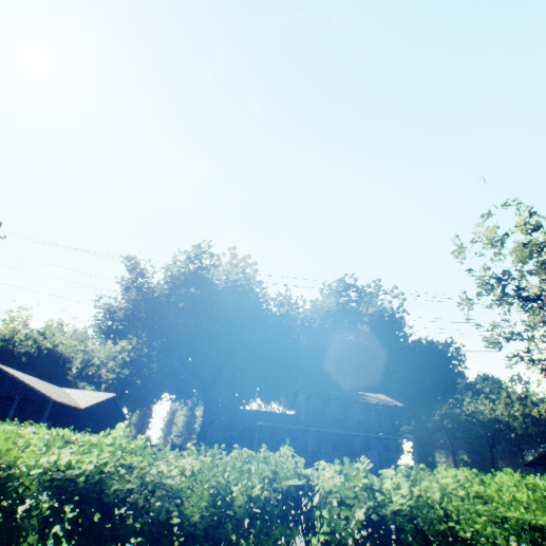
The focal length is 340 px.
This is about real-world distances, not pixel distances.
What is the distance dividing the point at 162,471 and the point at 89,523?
0.53 meters

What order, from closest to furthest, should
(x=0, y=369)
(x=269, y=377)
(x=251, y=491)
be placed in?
(x=251, y=491), (x=0, y=369), (x=269, y=377)

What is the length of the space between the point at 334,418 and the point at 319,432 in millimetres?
2214

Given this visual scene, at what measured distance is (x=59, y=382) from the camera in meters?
57.1

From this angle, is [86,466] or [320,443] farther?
[320,443]

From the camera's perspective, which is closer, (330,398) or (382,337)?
(330,398)

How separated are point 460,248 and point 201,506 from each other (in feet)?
102

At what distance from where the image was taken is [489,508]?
7.96 feet

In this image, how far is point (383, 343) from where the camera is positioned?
59.8m

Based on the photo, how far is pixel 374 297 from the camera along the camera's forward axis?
71.9 metres

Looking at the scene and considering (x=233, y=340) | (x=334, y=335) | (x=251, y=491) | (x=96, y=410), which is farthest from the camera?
(x=334, y=335)

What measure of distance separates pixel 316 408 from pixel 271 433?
5618mm

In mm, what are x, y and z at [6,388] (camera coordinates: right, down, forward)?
(-20377, 9015, 26174)

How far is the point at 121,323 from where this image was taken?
53454mm

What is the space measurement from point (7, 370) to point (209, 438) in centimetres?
1872

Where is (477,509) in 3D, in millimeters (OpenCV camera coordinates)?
(1704, 1978, 2619)

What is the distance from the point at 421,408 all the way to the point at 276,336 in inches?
1397

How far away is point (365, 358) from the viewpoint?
55.8 metres

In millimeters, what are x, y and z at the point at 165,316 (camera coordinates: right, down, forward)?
(-16708, 7114, 53025)

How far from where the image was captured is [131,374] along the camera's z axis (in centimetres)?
7030

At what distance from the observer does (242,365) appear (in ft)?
168

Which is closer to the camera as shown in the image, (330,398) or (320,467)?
(320,467)

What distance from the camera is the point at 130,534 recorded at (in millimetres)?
2208
